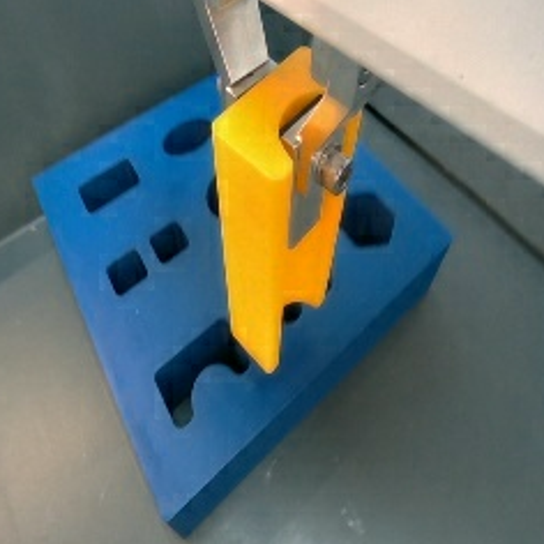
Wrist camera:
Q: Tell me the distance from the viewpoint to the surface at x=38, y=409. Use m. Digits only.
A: 0.247
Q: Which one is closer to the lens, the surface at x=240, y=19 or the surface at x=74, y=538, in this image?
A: surface at x=240, y=19
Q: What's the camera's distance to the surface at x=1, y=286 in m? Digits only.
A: 0.291
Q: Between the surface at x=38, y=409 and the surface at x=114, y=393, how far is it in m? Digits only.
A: 0.091
